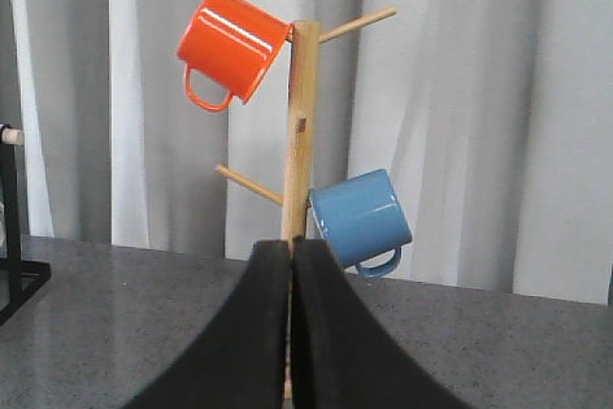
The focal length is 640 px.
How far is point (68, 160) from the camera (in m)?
0.76
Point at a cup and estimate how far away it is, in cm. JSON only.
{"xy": [233, 39], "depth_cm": 48.6}
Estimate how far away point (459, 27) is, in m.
0.62
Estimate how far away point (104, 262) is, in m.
0.71
